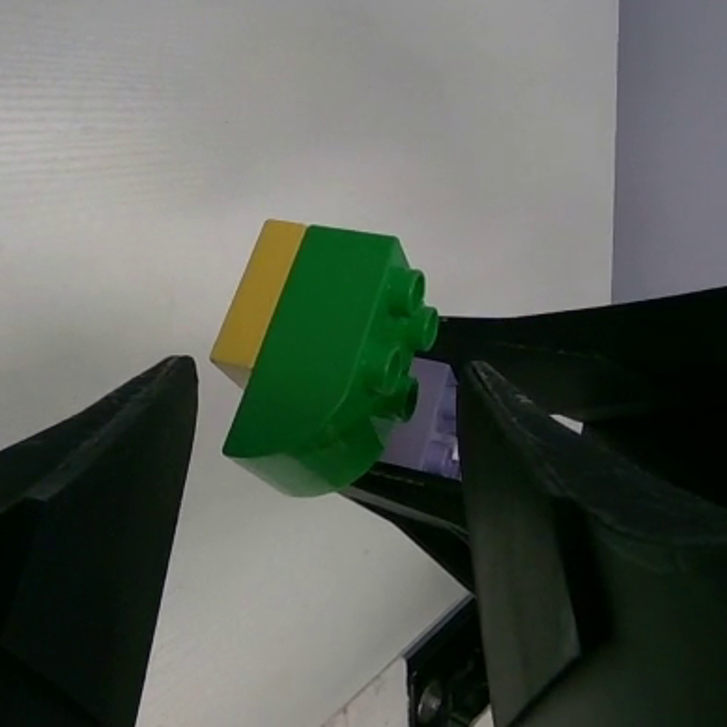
### If someone accidentally deleted half the image and the yellow brick at pixel (240, 337) survived, which half went, right or left?
a. left
b. right
b.

### Reading the photo left to right like a line of English text, do you come to the yellow brick at pixel (240, 337) before or after the photo's centre?
a. after
b. before
b.

